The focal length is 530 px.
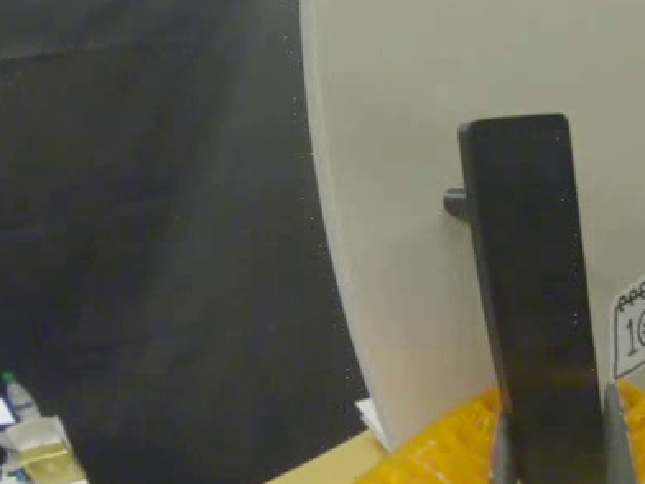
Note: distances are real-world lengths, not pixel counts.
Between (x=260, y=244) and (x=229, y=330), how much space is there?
240 millimetres

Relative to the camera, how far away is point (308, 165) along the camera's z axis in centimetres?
128.2

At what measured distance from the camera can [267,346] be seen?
4.127ft

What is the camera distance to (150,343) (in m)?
1.170

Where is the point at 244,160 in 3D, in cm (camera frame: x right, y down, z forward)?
(-19.1, -20.5, 122.7)

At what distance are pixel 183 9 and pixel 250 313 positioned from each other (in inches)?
32.03

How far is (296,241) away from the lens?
50.26 inches

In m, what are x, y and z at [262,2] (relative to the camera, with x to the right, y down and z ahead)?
(-0.205, -0.657, 1.217)

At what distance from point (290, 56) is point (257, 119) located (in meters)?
0.201

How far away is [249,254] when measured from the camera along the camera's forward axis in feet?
4.067

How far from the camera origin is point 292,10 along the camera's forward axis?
1.250 meters

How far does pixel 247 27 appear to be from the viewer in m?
1.208

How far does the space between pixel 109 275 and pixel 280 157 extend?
526 millimetres

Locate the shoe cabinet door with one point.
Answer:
[575,78]

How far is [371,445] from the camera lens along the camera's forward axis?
0.961 meters
